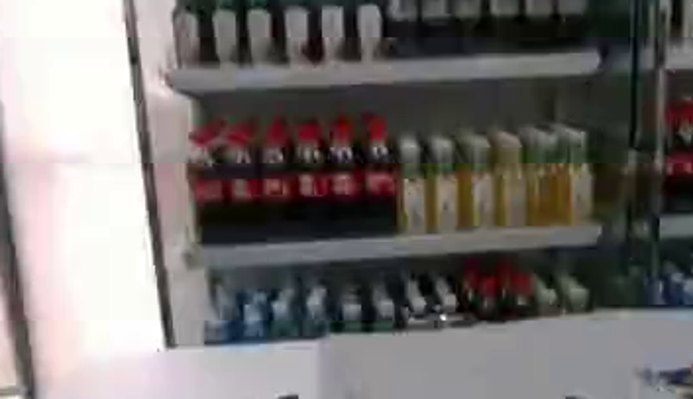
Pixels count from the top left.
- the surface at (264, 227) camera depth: 1391 mm.
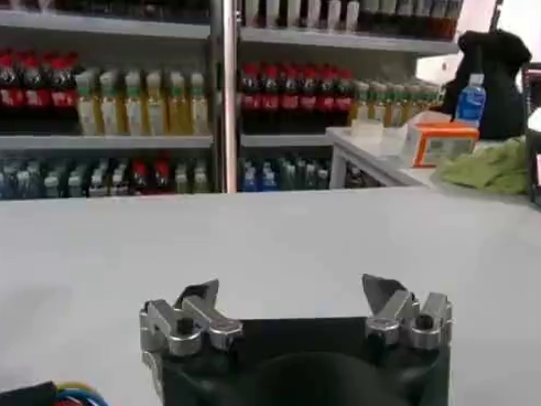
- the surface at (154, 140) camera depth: 1262 mm.
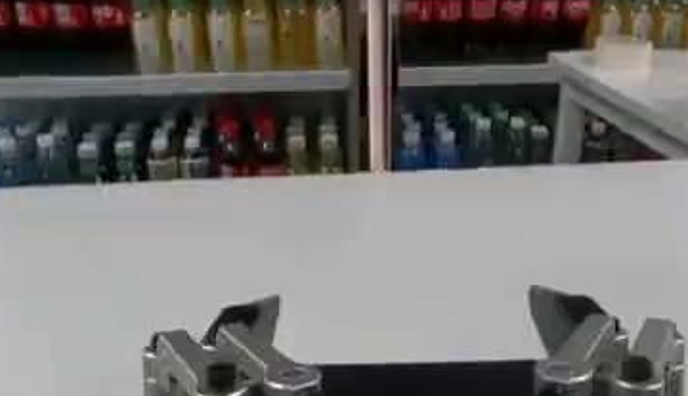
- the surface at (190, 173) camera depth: 1367 mm.
